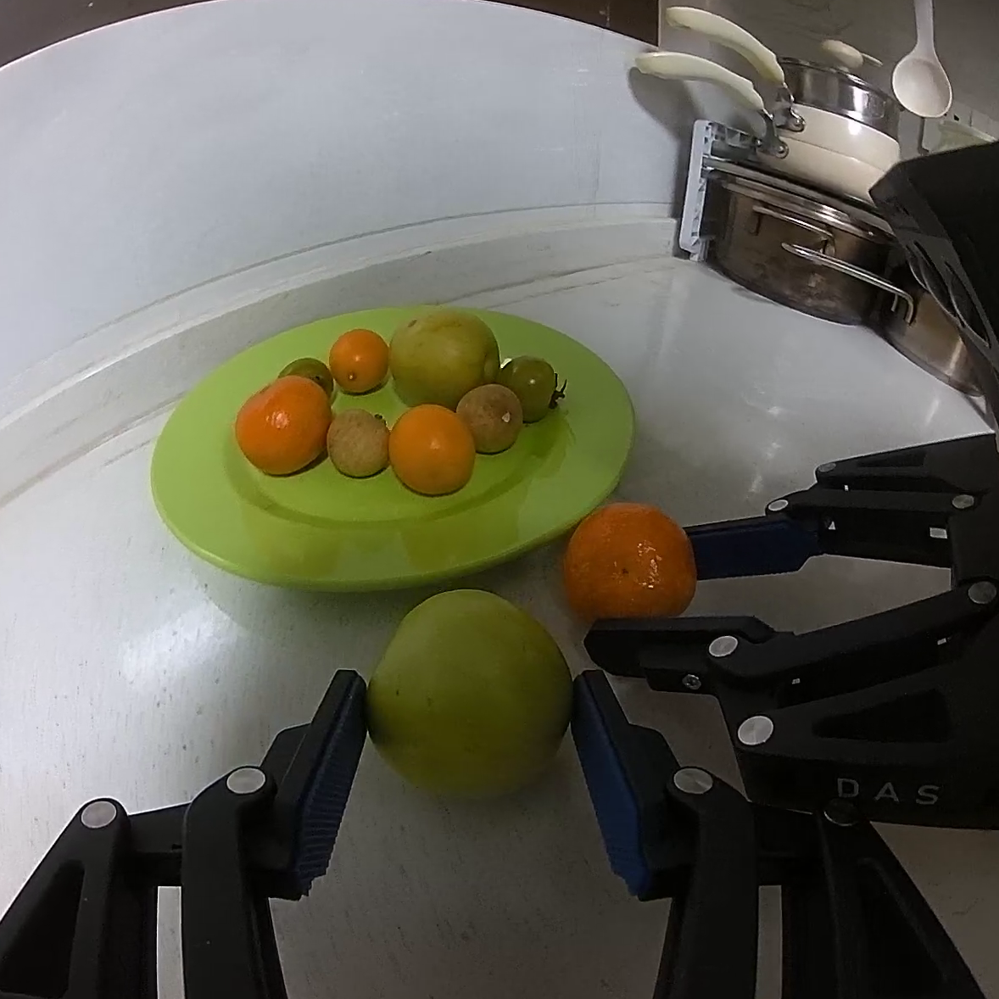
To reach the orange near 627,560, the green apple near 471,683 would have to move horizontally in the image, toward the right.
If the robot picked up the green plate near 315,530, it would carry it to the orange near 627,560 by moving it to the right in the frame.
Pushing the green apple near 471,683 to the green plate near 315,530 moves it, in depth from the camera, farther
Considering only the image's vertical axis, the way the green plate near 315,530 lies from the green apple near 471,683 is up.
